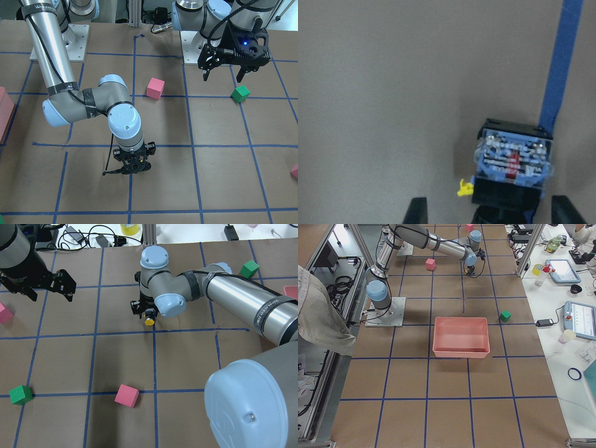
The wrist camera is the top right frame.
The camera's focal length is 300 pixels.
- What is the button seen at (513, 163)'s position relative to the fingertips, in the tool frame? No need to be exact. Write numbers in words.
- One centimetre right, three centimetres up, one centimetre back
